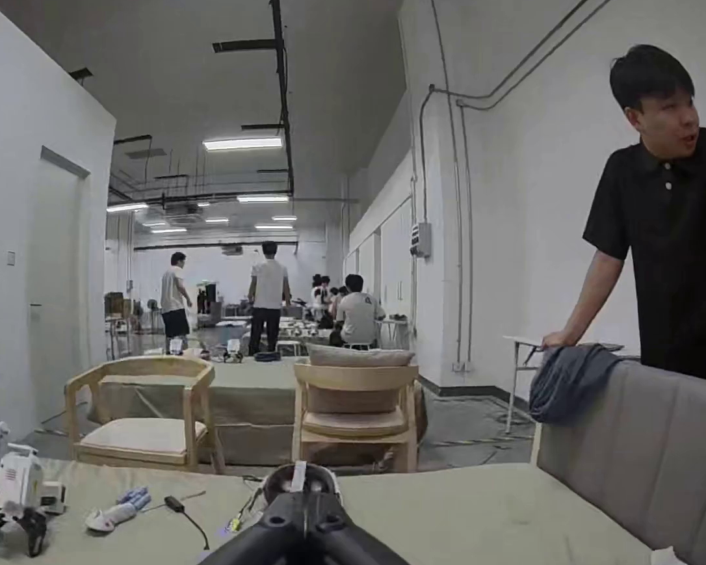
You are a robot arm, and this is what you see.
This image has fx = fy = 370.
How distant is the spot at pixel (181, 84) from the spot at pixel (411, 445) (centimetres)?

Approximately 712cm

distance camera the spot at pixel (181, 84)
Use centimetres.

Approximately 590cm

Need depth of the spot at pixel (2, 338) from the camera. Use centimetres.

Approximately 174cm

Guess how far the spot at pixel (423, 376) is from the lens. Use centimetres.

Approximately 421cm

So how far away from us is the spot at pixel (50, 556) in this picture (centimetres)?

Approximately 40cm

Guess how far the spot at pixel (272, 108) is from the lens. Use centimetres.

Approximately 727cm

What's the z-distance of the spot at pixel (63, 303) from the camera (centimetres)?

Approximately 261cm

